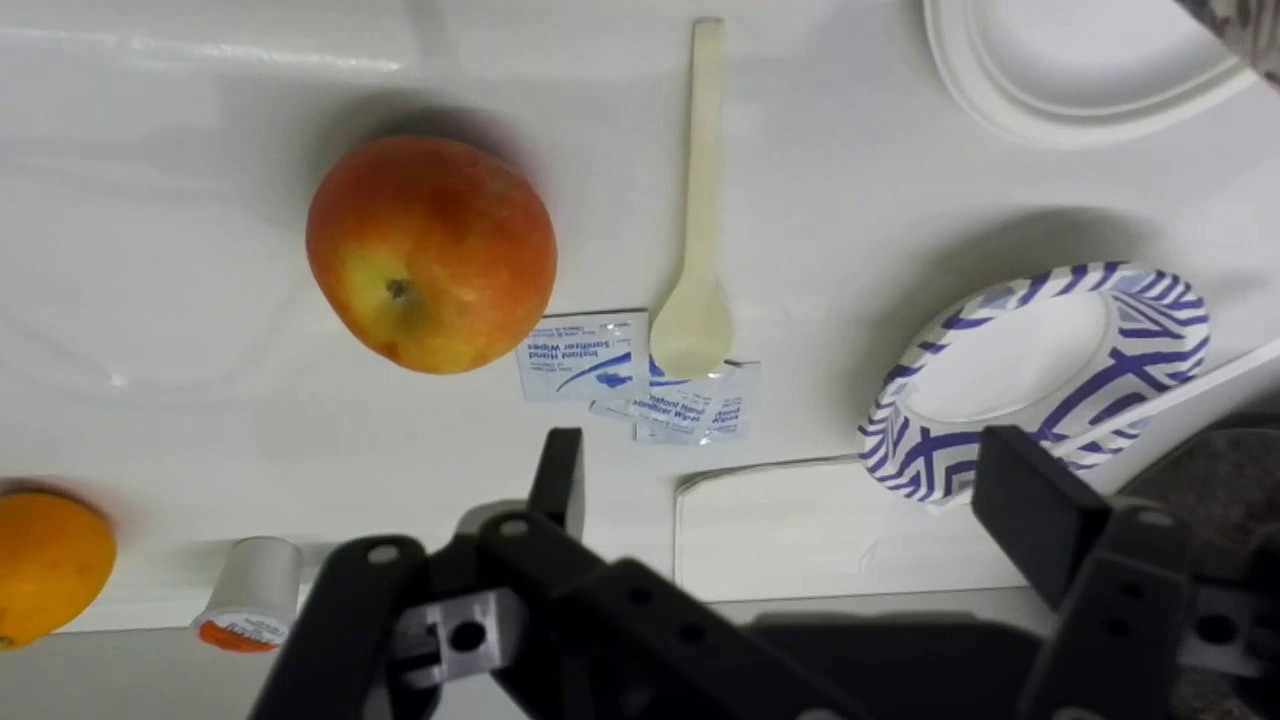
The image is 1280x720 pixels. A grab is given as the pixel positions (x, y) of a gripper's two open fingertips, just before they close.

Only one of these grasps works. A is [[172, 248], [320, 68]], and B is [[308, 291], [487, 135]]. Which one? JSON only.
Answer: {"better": "B", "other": "misses"}

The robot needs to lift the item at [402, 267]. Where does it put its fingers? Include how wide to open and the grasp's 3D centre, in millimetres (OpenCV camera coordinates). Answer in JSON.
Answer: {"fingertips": [[302, 280], [571, 229]], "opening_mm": 88, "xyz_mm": [-67, -35, 235]}

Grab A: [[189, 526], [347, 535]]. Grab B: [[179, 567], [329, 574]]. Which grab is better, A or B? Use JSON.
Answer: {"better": "B", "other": "misses"}

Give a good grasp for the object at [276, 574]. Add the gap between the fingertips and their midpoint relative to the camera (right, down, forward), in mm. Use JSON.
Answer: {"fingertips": [[186, 567], [320, 586]], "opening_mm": 64, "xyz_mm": [-203, 111, 383]}

